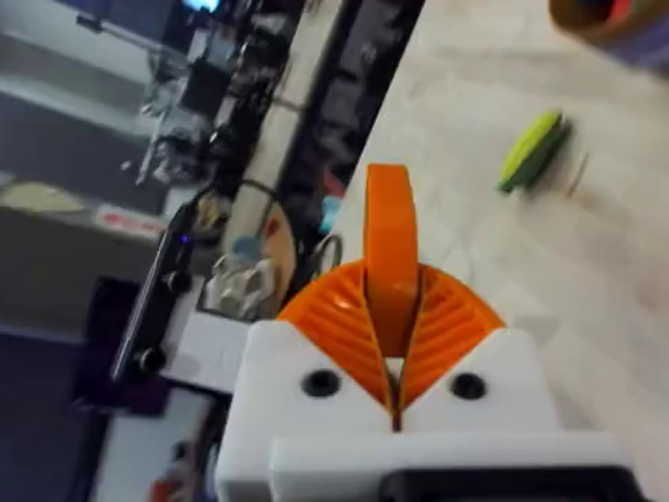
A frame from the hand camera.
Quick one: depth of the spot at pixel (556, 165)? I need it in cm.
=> 46.6cm.
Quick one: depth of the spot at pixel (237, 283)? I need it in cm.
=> 168.4cm.
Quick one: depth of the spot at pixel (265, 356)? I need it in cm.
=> 15.0cm.
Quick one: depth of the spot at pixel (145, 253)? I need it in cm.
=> 302.7cm.
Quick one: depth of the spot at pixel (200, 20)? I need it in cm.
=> 488.3cm.
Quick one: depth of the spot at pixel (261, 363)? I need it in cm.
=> 14.7cm.
